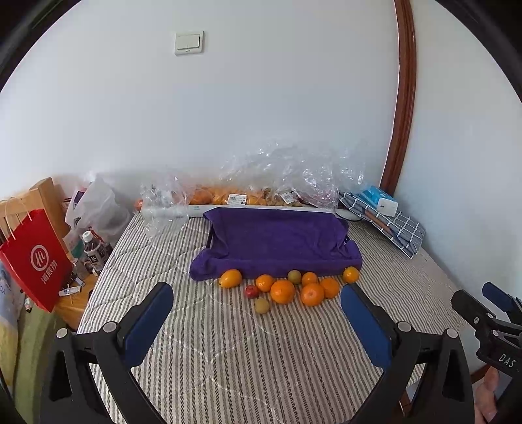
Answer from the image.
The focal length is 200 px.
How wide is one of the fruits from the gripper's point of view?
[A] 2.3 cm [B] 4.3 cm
[B] 4.3 cm

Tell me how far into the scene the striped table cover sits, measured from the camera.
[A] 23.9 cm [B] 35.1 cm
[A] 23.9 cm

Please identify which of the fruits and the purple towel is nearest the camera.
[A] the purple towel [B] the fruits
[B] the fruits

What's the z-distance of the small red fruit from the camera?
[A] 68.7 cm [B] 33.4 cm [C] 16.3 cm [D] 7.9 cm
[B] 33.4 cm

